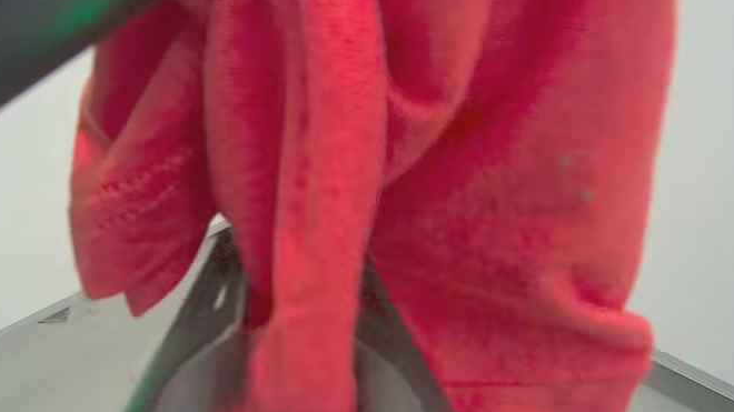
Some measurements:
camera-to-point <13, 311> distance - 69.7 cm
est. distance point <13, 311> to point <664, 204> - 83.8 cm
measured depth of point <66, 46> - 6.2 cm
point <17, 258> → point <723, 250> length - 85.9 cm
point <66, 46> ↔ point <667, 264> distance - 75.0 cm
point <667, 264> camera range - 70.2 cm
camera-to-point <664, 204> distance - 67.8 cm
point <723, 250> depth - 66.3 cm
